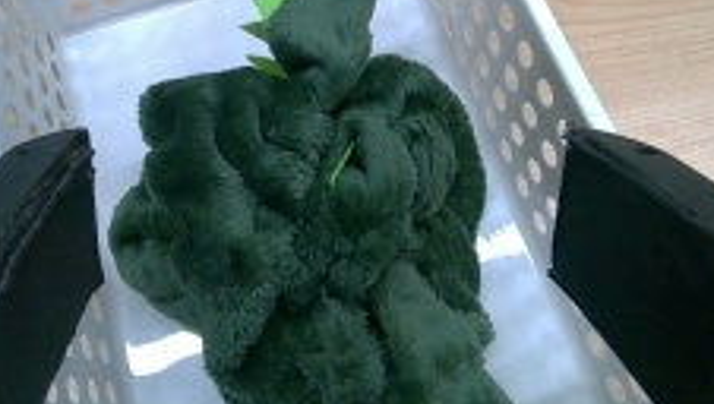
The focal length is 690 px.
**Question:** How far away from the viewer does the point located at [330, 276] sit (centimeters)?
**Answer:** 17.0 cm.

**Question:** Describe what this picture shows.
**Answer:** A bundle of fuzzy dark green fabric with bright green bits lies in a white basket with holes, between two black gripper jaws.

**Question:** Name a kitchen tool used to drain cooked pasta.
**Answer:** A colander.

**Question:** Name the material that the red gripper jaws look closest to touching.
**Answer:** The gripper jaws are black, not red.

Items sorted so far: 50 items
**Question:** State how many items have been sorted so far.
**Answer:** 50 items have been sorted so far.

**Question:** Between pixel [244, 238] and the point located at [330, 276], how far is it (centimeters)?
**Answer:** 2.3 cm.

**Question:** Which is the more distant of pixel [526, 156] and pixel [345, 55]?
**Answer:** Pixel [526, 156].

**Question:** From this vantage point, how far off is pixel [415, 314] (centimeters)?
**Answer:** 19.1 cm.

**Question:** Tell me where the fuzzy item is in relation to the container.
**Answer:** The fuzzy item is inside the white basket.

